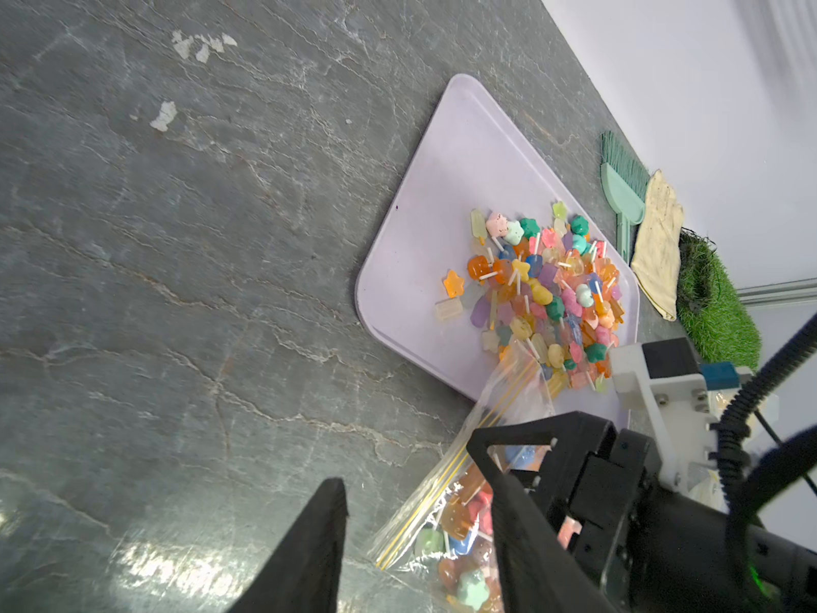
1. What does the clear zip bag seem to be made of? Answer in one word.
Plastic
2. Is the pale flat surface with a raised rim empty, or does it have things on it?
It has a pile of small colourful pieces on it.
3. In the direction the gripper is pointing, how far off is the tray at pixel (447, 174)?
That'd be 266mm.
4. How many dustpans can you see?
I can see one dustpan.
5. Need the left-right offset of the tray at pixel (447, 174) wrt the fingertips.
Looks like 33mm right.
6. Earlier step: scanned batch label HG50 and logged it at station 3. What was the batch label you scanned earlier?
The batch label was HG50.
